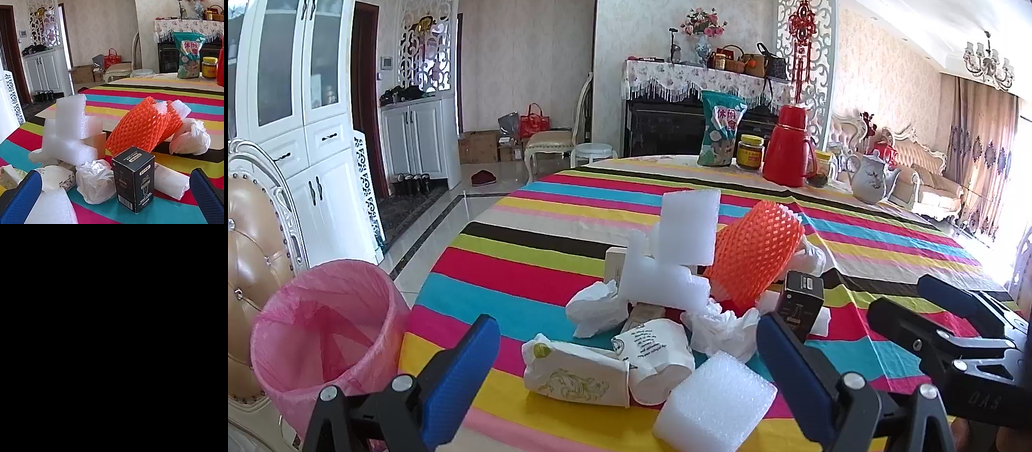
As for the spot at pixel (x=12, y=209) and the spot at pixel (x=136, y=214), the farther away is the spot at pixel (x=136, y=214).
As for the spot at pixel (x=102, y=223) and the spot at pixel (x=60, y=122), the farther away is the spot at pixel (x=60, y=122).
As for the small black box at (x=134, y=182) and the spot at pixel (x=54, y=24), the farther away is the spot at pixel (x=54, y=24).
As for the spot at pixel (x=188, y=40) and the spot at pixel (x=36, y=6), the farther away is the spot at pixel (x=36, y=6).
